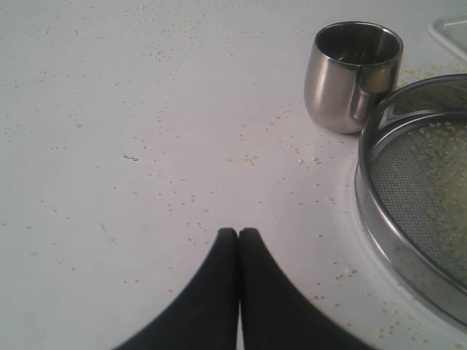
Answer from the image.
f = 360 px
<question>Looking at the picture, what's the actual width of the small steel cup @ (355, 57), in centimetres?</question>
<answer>7.0</answer>
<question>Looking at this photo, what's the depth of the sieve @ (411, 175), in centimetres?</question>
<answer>29.1</answer>
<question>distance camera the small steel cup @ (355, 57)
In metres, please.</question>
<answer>0.322</answer>
